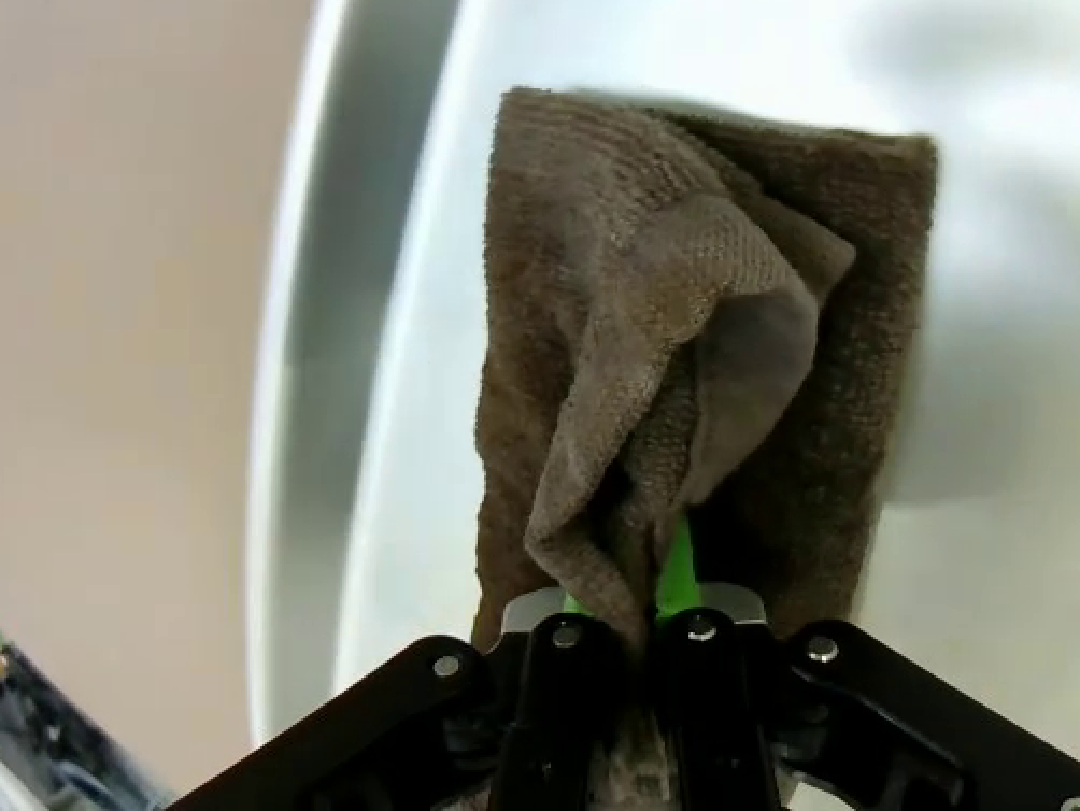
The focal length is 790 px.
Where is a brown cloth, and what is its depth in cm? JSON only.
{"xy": [704, 282], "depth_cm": 10.2}
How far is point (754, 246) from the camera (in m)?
0.104
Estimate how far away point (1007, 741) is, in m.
0.072
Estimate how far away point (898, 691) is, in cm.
8.2
